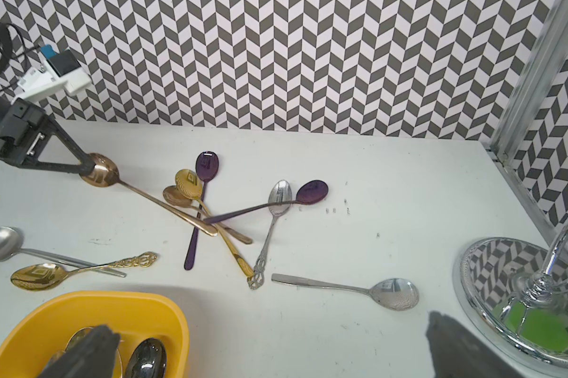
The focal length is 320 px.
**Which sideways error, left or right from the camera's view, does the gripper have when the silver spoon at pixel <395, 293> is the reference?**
left

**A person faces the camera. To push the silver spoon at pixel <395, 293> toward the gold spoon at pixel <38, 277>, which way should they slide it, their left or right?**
right

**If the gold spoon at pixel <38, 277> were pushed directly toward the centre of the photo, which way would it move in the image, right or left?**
right

